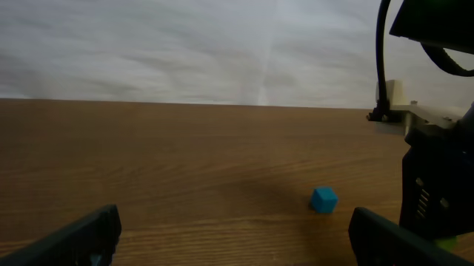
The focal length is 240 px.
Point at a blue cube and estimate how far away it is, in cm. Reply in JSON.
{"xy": [324, 199], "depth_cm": 34.1}
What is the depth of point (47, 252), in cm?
6.4
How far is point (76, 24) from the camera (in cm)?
49.5
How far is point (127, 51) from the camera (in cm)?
54.3
